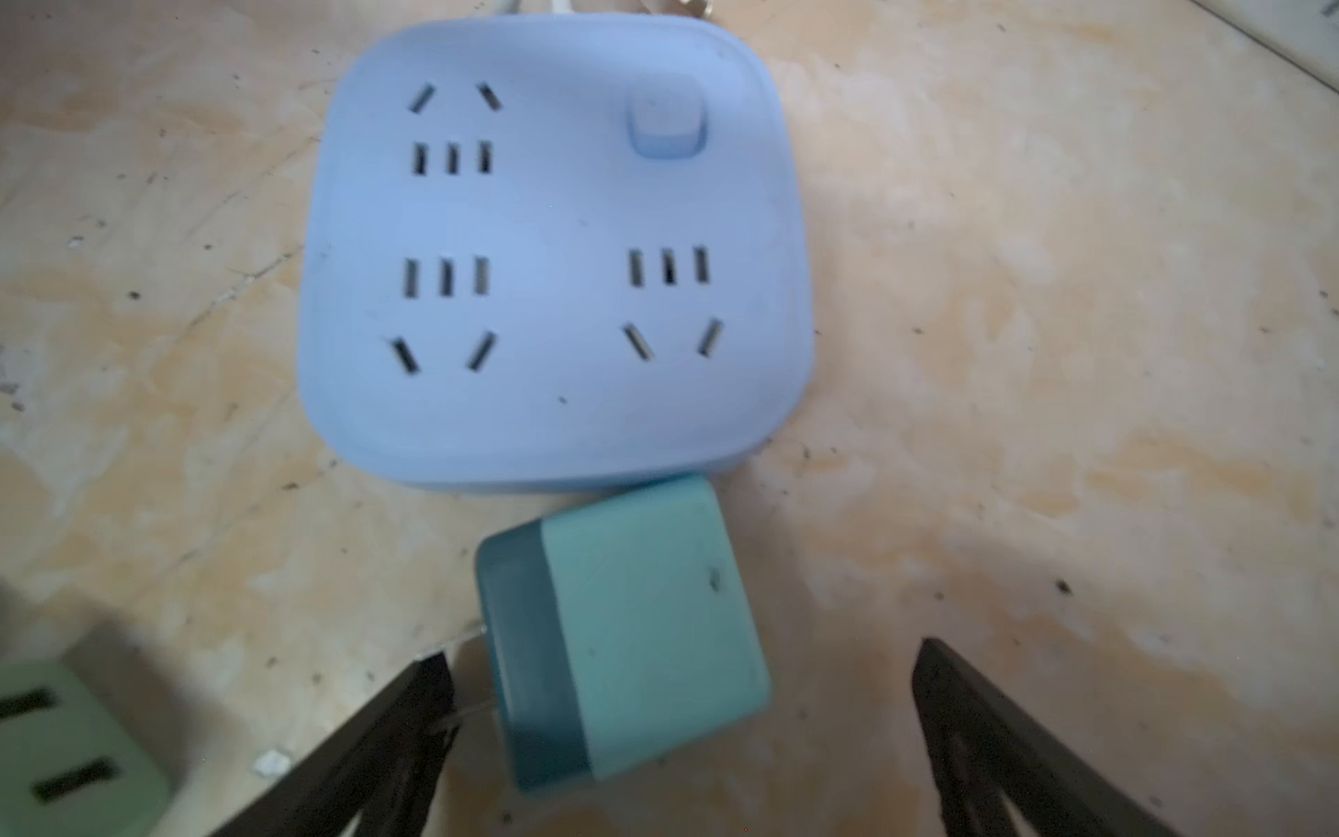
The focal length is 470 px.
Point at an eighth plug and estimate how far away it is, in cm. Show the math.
Location: (637, 637)
Endpoints: (492, 673), (746, 596)
Apparent size = sqrt((746 - 492)^2 + (673 - 596)^2) = 265 px
Real size ≈ 4.4 cm
Distance = focal length * real size / apparent size = 470 * 4.4 / 265 = 7.8 cm
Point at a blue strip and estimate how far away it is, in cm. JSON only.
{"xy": [550, 254], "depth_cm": 9.2}
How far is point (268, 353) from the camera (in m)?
0.116
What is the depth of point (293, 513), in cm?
10.7
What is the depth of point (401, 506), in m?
0.109
